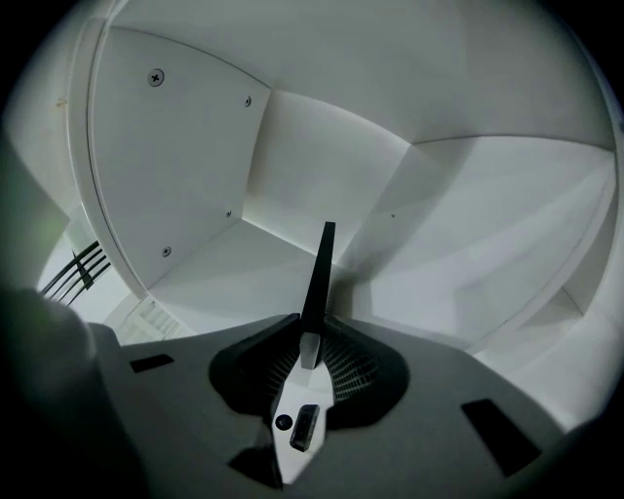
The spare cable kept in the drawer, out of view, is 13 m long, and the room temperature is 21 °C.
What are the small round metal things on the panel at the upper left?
Screws

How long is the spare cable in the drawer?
The spare cable is 13 m long.

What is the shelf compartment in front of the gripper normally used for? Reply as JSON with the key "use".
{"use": "storing or displaying things"}

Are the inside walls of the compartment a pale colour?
Yes, the inside walls are white or pale grey.

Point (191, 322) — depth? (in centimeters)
12.9 centimeters

